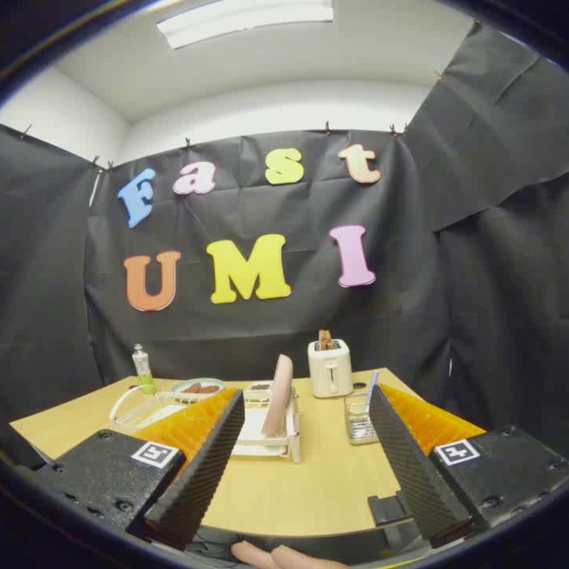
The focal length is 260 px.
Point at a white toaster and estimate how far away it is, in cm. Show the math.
Pixel: (327, 360)
Endpoints: (310, 370), (350, 366)
Apparent span = sqrt((350 - 310)**2 + (370 - 366)**2) = 40 px
True span ~ 12.1 cm
Depth = focal length * true span / apparent span = 260 * 12.1 / 40 = 78.7 cm
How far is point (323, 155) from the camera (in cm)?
114.6
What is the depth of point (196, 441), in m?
0.079
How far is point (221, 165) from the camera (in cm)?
111.0
